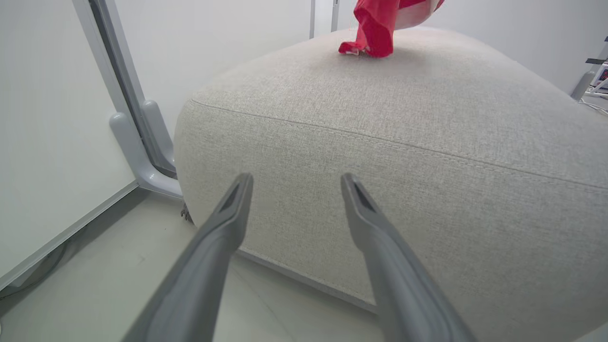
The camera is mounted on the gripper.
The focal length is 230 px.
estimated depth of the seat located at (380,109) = 231 mm
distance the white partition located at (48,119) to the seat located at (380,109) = 521 mm
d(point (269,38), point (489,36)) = 963 mm
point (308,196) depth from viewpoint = 246 mm
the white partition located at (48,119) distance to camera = 364 mm
